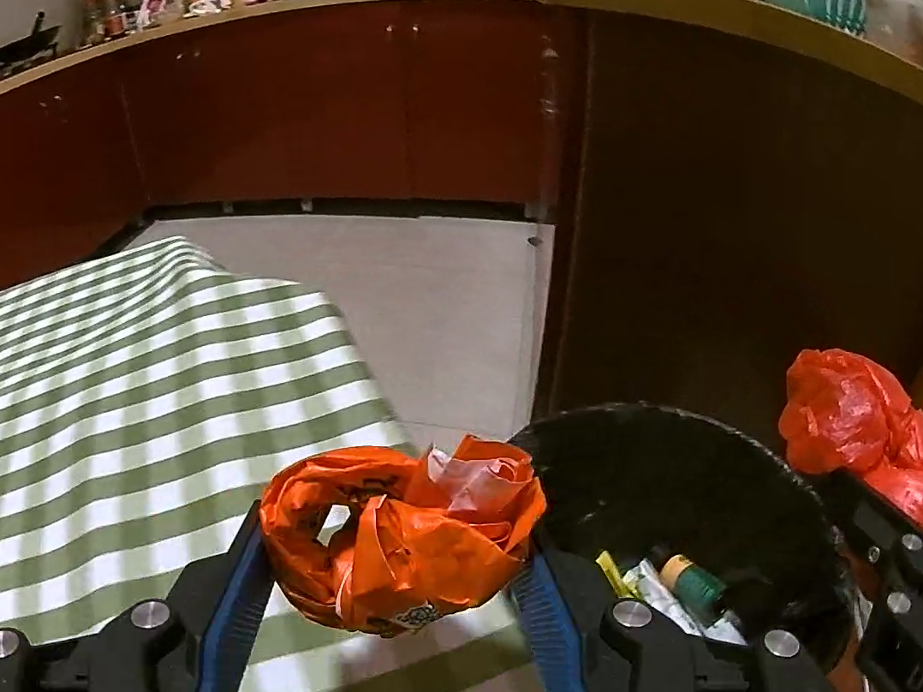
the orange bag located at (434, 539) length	5 cm
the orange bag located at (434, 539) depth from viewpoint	9 cm
